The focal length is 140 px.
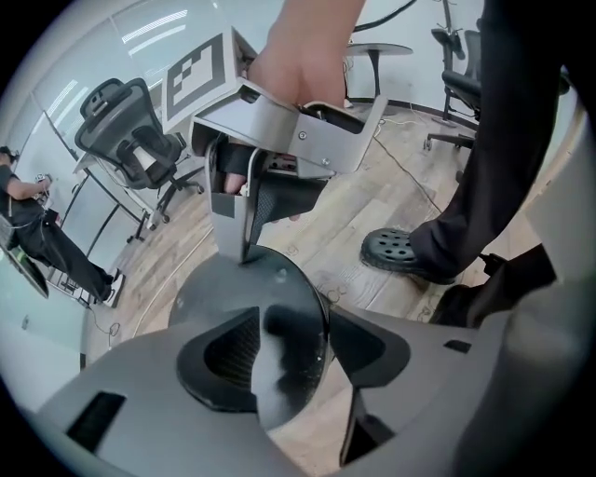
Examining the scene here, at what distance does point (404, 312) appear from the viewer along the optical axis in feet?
0.877

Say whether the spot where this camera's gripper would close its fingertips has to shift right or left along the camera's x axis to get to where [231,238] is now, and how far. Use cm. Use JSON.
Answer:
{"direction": "left", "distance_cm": 6.3}

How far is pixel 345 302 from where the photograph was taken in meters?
0.327

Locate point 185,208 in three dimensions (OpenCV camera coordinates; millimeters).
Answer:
(-865, -236, 943)

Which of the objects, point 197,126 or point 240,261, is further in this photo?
point 240,261

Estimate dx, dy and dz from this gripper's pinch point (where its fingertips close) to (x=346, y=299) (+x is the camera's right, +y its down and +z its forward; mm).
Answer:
(127, 106, 220)

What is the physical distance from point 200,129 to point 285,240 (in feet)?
1.408

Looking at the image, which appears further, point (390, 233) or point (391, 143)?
point (391, 143)

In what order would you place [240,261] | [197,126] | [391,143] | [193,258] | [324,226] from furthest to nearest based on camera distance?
[391,143]
[193,258]
[324,226]
[240,261]
[197,126]

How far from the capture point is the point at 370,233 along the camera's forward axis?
14.09 inches

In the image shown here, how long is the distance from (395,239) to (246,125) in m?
0.375

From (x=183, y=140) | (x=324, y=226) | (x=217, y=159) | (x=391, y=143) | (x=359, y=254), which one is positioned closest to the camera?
(x=217, y=159)

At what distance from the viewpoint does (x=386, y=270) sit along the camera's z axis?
0.336 metres

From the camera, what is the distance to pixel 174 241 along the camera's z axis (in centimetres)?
72.5

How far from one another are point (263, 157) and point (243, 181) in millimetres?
22

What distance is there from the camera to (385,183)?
511 mm

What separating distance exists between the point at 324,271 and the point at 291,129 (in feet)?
1.204

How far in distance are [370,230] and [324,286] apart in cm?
22.9

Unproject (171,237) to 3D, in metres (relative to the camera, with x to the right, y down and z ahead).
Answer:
(-0.832, -0.004, 0.775)

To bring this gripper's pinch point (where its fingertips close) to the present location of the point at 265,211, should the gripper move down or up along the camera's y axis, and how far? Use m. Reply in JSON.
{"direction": "up", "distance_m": 0.079}

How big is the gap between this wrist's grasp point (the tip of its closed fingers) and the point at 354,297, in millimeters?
280

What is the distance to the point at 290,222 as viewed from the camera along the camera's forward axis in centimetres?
53.1

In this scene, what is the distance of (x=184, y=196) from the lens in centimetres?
112.0

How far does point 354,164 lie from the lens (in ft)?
0.264

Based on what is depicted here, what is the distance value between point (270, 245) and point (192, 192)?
1.129 m

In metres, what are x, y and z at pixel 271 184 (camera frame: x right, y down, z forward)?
(-0.021, -0.049, 0.125)

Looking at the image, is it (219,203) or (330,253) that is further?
(330,253)
